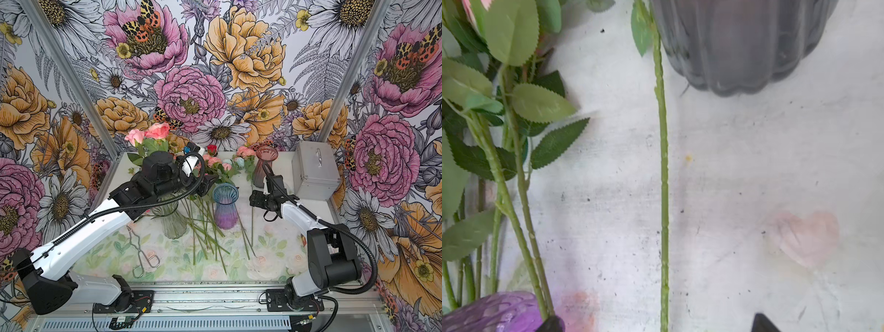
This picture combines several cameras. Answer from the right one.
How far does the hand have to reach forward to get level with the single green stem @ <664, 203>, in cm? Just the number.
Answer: 9.0
